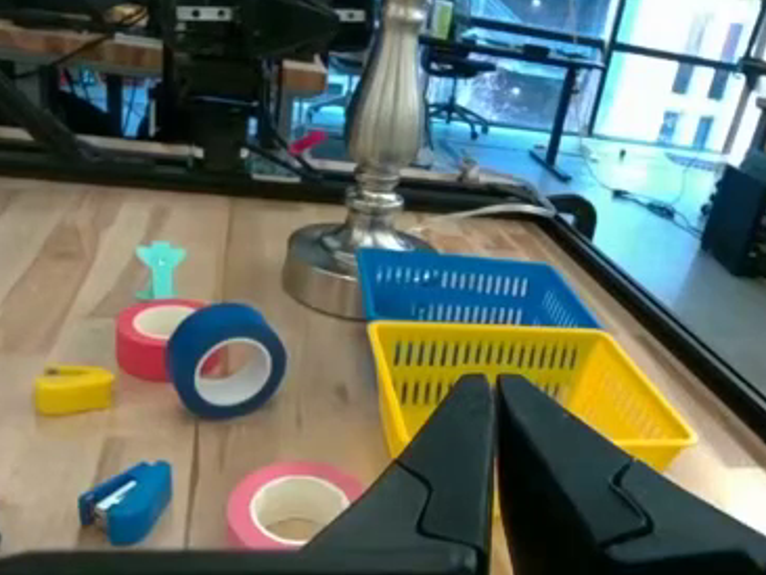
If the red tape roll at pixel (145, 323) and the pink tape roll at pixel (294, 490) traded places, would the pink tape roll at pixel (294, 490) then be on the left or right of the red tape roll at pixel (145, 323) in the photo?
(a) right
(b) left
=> b
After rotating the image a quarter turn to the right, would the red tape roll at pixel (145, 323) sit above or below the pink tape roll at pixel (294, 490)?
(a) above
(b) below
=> a
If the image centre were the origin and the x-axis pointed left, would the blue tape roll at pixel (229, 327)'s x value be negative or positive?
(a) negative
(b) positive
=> b
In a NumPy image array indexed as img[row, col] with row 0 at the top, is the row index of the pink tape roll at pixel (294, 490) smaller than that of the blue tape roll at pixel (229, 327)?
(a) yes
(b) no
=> b
